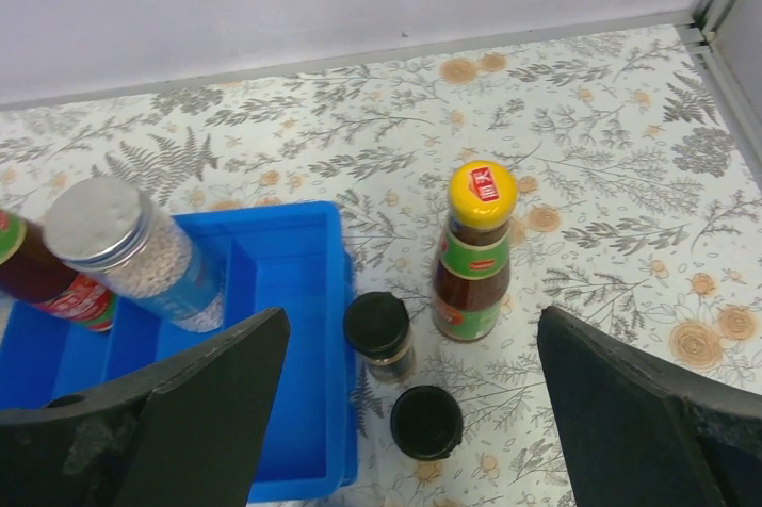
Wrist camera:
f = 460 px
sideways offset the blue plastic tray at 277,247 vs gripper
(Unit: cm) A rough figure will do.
Probably 11 cm to the left.
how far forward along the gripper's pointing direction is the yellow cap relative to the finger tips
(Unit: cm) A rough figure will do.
Still 9 cm.
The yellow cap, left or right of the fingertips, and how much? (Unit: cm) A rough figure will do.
Just about 3 cm to the right.
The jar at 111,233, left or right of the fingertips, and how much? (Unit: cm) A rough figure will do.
About 17 cm to the left.
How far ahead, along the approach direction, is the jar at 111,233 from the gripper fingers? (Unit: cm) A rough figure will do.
Roughly 10 cm ahead of the tips.
